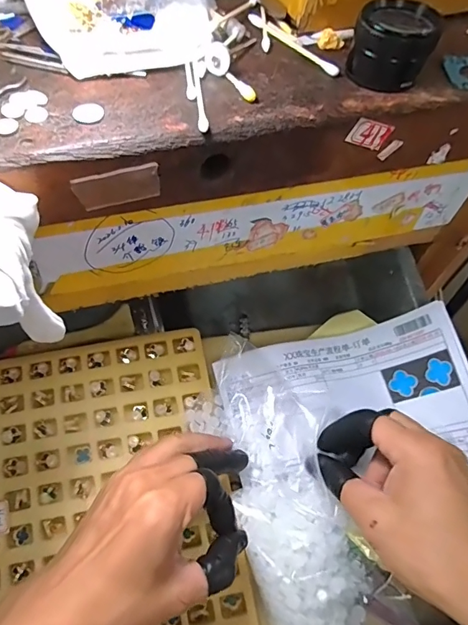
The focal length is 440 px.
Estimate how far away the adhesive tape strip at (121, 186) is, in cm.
22.6
